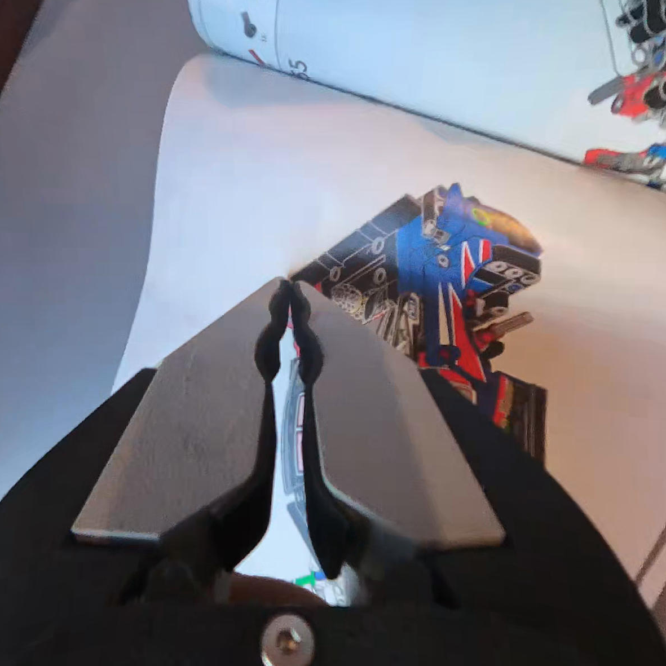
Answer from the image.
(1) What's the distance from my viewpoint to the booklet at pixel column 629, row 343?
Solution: 13.5cm or so.
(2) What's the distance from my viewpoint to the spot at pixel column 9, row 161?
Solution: 17.8cm or so.
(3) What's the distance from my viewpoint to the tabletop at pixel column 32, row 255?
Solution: 18.1cm or so.
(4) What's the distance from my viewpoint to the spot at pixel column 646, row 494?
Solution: 13.8cm or so.
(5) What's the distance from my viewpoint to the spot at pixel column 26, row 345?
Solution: 18.6cm or so.
